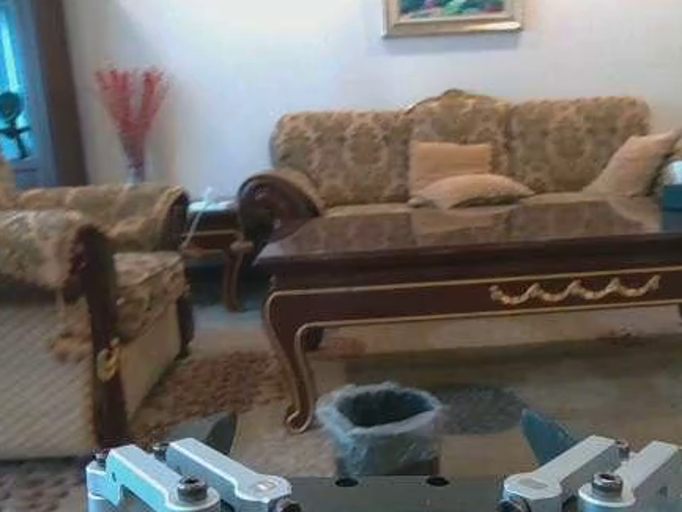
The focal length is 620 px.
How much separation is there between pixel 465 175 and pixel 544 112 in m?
0.765

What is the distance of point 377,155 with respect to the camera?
3419 mm

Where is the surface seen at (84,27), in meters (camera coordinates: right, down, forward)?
(-1.467, -1.304, 3.597)

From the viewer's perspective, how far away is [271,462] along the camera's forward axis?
1.574 metres

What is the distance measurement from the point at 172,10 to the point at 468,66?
1.729 metres

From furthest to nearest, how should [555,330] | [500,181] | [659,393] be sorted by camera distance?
[500,181] → [555,330] → [659,393]

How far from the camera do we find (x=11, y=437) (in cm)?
154.1

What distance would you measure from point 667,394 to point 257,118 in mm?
2661

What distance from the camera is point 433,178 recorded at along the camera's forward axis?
3306 mm

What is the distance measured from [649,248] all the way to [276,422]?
1.146 meters

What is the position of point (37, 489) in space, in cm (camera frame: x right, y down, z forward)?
(-75.2, 57.7, 151.0)

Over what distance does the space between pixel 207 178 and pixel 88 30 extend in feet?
3.477

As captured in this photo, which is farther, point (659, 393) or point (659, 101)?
point (659, 101)

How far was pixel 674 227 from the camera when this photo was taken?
5.528 feet

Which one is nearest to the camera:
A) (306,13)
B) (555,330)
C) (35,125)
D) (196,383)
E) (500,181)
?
(196,383)

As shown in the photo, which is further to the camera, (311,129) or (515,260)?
(311,129)

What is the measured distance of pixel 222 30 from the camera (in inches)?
141.87

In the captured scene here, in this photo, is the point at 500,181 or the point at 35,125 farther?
the point at 35,125

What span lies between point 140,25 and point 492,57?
2029 mm

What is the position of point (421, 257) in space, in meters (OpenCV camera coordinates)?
(0.210, 0.005, 1.625)

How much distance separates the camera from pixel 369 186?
3.411 m

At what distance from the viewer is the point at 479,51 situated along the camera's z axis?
11.939 feet

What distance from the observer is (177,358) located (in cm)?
239.9
